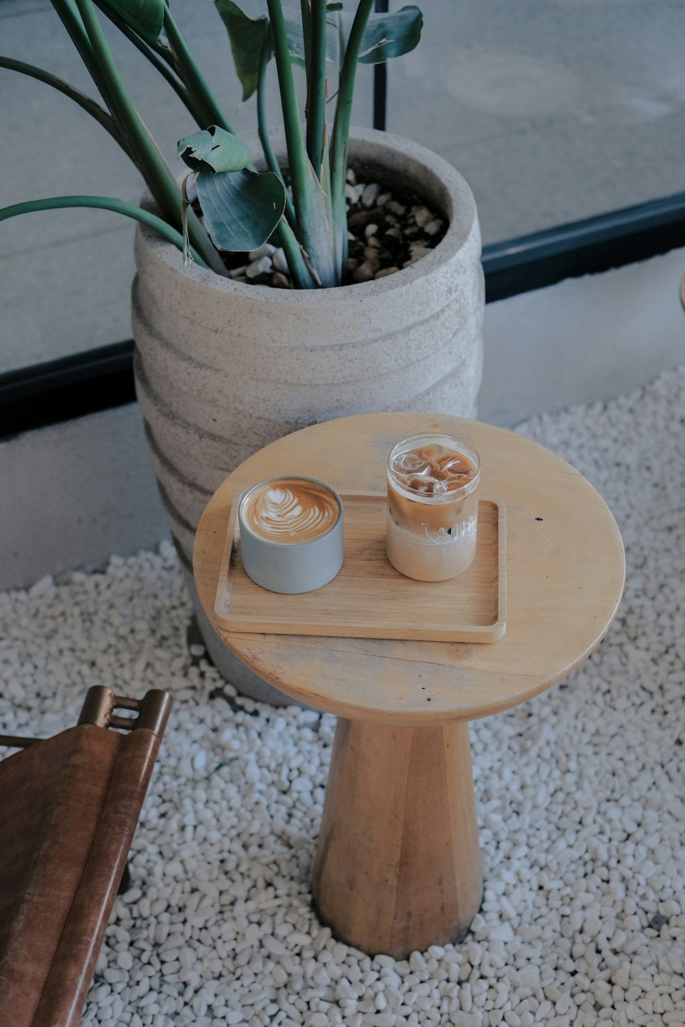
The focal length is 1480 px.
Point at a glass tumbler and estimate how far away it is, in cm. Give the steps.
Location: (432, 506)
Endpoints: (429, 580), (434, 433)
Apparent size = √((434 - 429)² + (580 - 433)²) = 147 px
Actual size ≈ 12.9 cm
Depth = focal length × actual size / apparent size = 1480 × 12.9 / 147 = 129.9 cm
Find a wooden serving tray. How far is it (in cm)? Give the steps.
Location: (375, 587)
Endpoints: (217, 593), (504, 582)
Apparent size = √((504 - 217)² + (593 - 582)²) = 287 px
Actual size ≈ 25.1 cm
Depth = focal length × actual size / apparent size = 1480 × 25.1 / 287 = 129.4 cm
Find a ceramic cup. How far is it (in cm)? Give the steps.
Location: (291, 533)
Endpoints: (288, 474), (295, 593)
Apparent size = √((295 - 288)² + (593 - 474)²) = 119 px
Actual size ≈ 10.4 cm
Depth = focal length × actual size / apparent size = 1480 × 10.4 / 119 = 129.3 cm
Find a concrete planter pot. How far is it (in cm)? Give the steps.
Location: (301, 348)
Endpoints: (153, 463), (473, 217)
Apparent size = √((473 - 153)² + (463 - 217)²) = 404 px
Actual size ≈ 41.6 cm
Depth = focal length × actual size / apparent size = 1480 × 41.6 / 404 = 152.4 cm
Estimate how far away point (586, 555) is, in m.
1.325
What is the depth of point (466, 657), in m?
1.252
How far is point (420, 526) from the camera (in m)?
1.263
